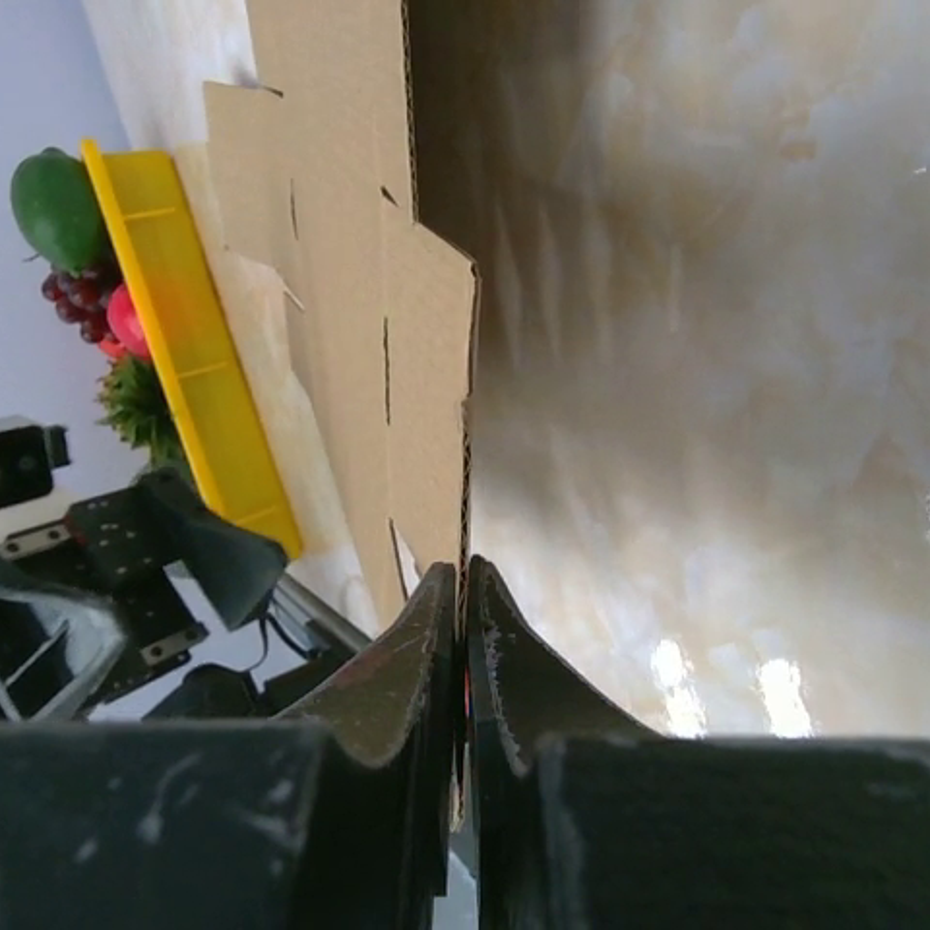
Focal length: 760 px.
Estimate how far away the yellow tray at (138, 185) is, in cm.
58.4
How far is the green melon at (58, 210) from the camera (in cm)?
55.9
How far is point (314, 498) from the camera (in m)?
0.544
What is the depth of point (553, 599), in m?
0.269
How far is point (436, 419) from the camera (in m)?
0.160
